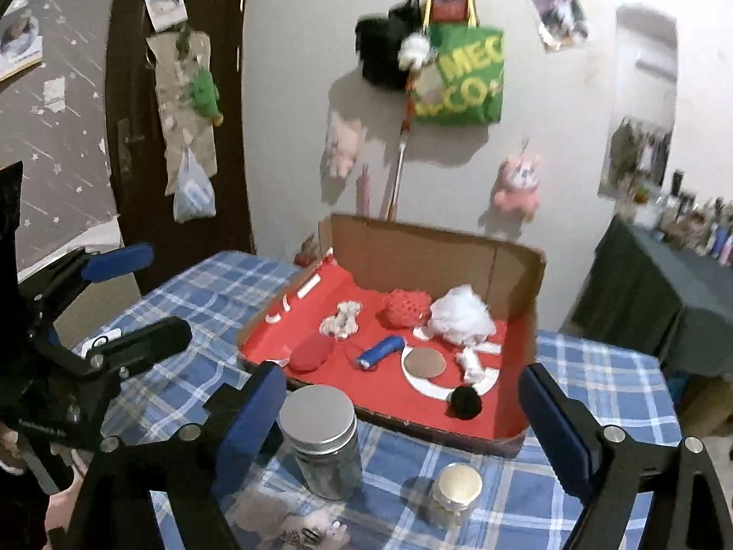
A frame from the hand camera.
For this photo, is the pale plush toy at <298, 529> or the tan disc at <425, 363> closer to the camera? pale plush toy
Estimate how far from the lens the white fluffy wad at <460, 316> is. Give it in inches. 17.4
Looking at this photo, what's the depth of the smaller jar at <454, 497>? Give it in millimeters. 201
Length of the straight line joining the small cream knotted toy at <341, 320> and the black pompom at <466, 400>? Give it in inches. 8.8
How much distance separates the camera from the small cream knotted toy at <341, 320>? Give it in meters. 0.472
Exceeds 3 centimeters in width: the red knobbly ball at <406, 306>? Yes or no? yes
